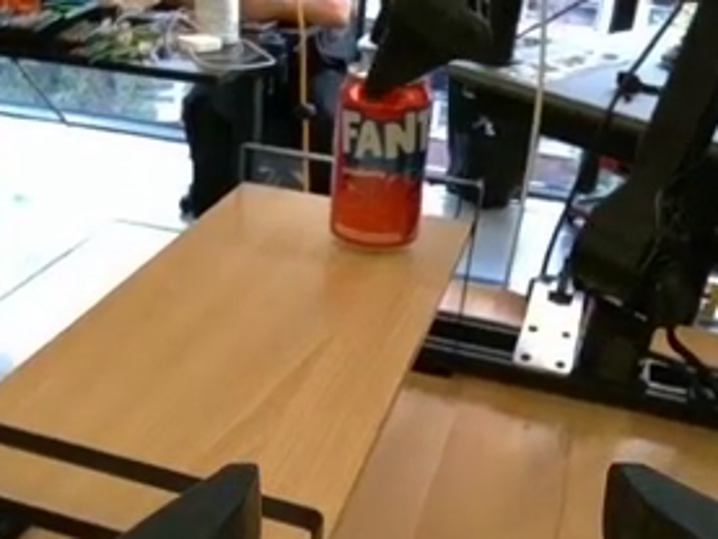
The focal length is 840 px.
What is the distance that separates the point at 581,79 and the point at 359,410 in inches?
32.89

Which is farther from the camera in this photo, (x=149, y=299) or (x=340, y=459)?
(x=149, y=299)

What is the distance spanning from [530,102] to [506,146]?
13.2 centimetres

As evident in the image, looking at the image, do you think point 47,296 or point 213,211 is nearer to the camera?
point 213,211

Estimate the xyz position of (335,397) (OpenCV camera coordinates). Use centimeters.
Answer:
(-1.2, 6.8, 44.0)

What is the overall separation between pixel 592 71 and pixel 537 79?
11.3 centimetres

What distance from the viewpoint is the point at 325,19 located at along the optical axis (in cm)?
261.7

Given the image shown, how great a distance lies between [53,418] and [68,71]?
3.669 meters

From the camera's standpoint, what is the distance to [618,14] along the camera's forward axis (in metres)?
3.108

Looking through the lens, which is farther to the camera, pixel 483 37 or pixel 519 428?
pixel 519 428

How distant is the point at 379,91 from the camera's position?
53.6 centimetres

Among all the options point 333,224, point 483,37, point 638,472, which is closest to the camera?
point 638,472

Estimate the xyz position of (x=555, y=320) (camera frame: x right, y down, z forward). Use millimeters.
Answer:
(188, 50, 802)

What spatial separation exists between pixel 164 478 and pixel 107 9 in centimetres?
217.3

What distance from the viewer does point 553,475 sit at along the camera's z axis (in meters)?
0.623

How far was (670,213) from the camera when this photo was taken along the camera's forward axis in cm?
65.3

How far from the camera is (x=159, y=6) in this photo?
7.938 feet

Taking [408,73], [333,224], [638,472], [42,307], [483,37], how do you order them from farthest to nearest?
[42,307] > [333,224] > [408,73] > [483,37] > [638,472]

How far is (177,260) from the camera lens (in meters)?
0.574

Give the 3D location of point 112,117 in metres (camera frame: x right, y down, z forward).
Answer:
(-1.098, -0.667, 3.807)

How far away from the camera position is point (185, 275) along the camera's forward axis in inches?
21.72

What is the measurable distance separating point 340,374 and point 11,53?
193.8 cm

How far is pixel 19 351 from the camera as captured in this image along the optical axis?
87.60 inches
